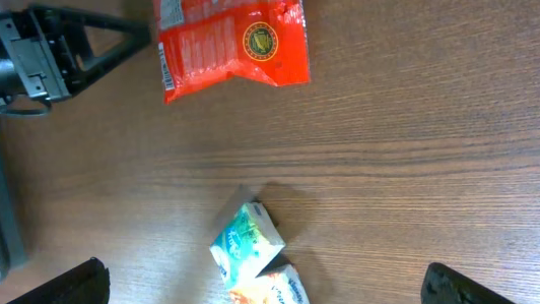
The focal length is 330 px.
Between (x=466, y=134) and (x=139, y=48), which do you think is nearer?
(x=466, y=134)

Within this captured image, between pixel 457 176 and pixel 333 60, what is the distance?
0.128 m

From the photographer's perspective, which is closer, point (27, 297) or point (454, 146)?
point (27, 297)

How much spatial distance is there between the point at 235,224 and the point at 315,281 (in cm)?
9.5

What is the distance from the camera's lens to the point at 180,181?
0.375 metres

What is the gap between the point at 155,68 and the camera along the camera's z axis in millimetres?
358

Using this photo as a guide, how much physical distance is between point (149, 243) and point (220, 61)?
26.7 centimetres

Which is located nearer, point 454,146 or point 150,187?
point 454,146

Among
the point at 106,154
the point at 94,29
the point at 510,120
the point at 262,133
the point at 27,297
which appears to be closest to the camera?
the point at 27,297

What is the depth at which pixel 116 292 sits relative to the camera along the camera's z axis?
48.1 cm

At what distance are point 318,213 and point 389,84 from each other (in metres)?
0.126

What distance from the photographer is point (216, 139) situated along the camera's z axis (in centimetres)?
33.8

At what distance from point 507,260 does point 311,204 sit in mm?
152

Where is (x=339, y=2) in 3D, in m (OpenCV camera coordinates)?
(0.054, -0.116, 0.257)

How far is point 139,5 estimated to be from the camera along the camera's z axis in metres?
0.352

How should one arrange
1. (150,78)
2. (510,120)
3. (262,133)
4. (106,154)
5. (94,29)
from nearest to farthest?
(510,120) < (262,133) < (150,78) < (94,29) < (106,154)

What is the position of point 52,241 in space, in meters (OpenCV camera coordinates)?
(-0.366, 0.150, 0.539)

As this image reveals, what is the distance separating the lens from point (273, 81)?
27.5 cm

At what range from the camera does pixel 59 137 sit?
469 millimetres

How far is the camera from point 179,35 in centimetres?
29.4

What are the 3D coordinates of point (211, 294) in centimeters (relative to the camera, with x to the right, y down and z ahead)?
(-7.0, 16.9, 38.7)

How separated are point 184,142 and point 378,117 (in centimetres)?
20.5

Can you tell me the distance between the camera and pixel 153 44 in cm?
35.3
